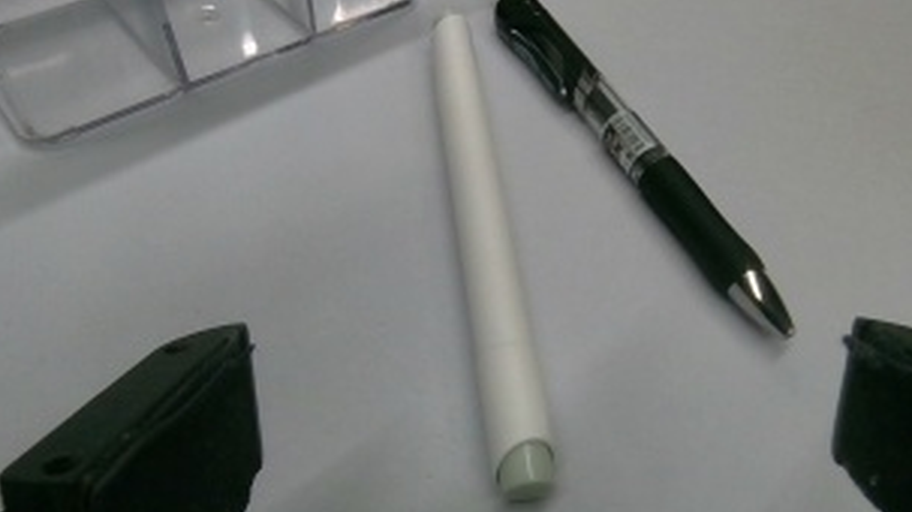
Give me the depth of the black pen @ [645, 161]. Measure in mm. Reply in plain English. That's 169 millimetres.
Give me the depth of the white pen @ [489, 266]. Measure in mm. Reply in plain English. That's 147 millimetres.
Verify: width of the white pen @ [489, 266] > 22 millimetres? No.
